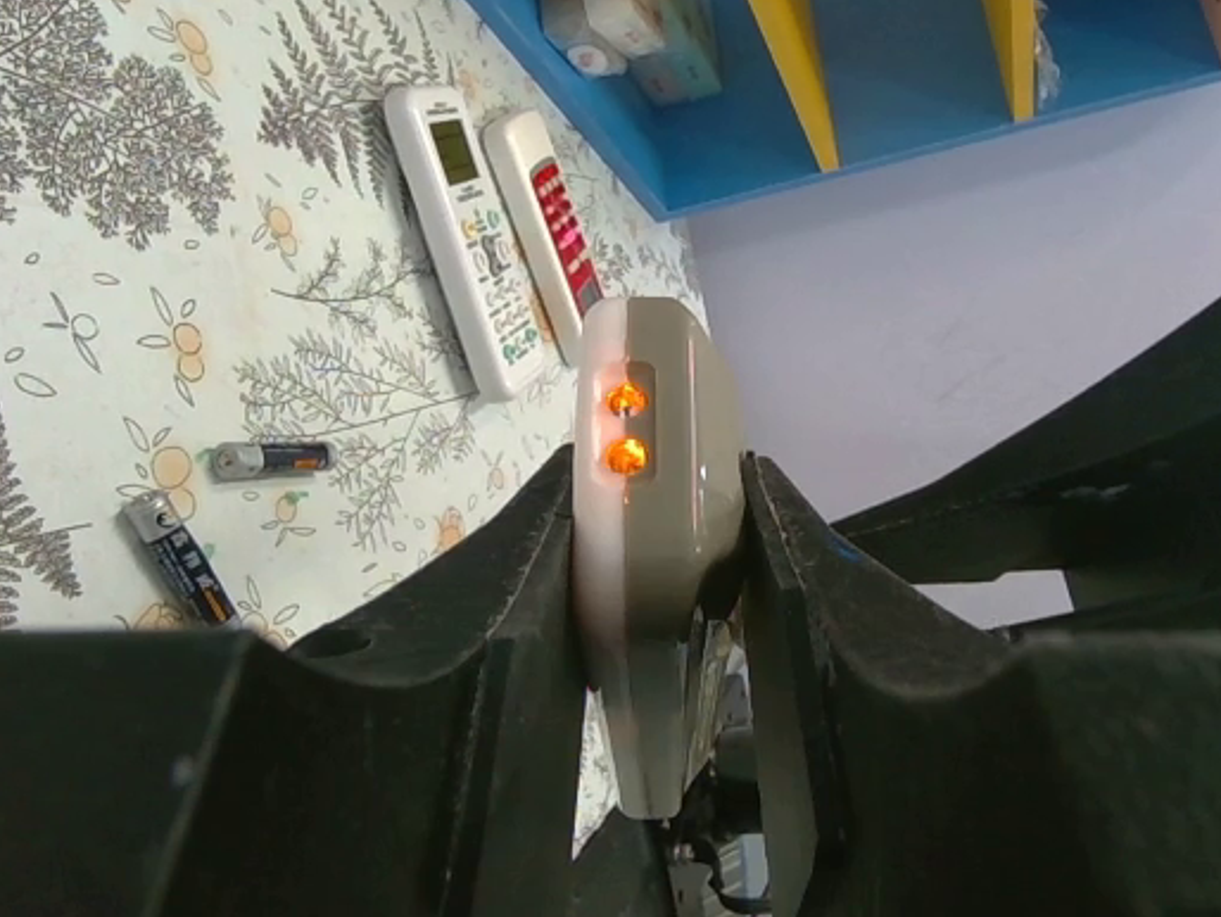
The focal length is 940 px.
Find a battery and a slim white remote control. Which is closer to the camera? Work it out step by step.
Battery: at (238, 459), depth ≈ 25.3 cm
Slim white remote control: at (466, 224), depth ≈ 37.8 cm
Depths: 25.3 < 37.8
Closer: battery
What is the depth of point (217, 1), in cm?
29.3
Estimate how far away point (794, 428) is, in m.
0.829
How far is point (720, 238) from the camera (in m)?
0.841
